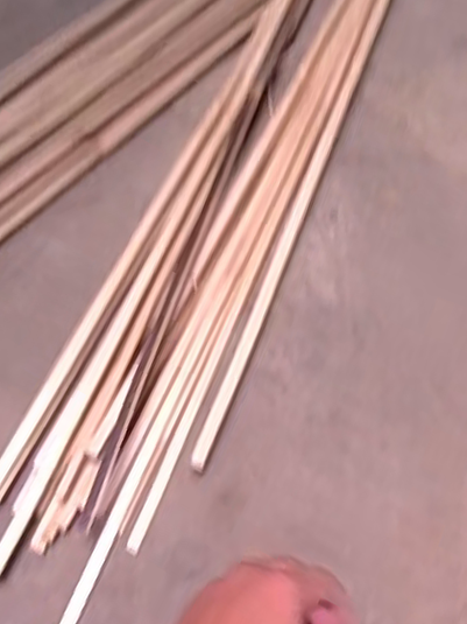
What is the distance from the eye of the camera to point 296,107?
783mm

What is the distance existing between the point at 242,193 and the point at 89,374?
0.242 metres

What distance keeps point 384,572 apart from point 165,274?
12.50 inches

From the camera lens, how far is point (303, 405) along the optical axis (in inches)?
27.17

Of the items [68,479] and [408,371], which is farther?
[408,371]

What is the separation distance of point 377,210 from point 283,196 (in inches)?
4.54

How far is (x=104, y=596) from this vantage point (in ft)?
1.966

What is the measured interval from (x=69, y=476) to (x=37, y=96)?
1.291 ft

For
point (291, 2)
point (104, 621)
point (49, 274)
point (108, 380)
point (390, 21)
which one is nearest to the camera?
point (104, 621)

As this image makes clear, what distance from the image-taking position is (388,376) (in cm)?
71.2

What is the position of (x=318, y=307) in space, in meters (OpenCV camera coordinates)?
(0.084, -0.005, 0.738)

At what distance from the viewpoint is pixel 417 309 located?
751 millimetres

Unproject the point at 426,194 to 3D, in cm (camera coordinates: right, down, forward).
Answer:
(21.3, -13.0, 82.1)

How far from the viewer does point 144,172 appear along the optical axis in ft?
2.571

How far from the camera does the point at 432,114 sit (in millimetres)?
875

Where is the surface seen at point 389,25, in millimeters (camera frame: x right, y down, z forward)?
(199, -365, 927)

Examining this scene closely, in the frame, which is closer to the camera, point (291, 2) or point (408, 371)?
point (408, 371)

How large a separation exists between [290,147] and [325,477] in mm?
334

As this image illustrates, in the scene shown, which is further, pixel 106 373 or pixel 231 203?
pixel 231 203

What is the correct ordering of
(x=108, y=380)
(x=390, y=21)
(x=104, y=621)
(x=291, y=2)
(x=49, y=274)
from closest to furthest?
(x=104, y=621), (x=108, y=380), (x=49, y=274), (x=291, y=2), (x=390, y=21)

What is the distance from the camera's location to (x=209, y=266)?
2.339 ft

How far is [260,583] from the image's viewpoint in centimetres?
46.6

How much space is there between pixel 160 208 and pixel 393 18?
1.451 ft
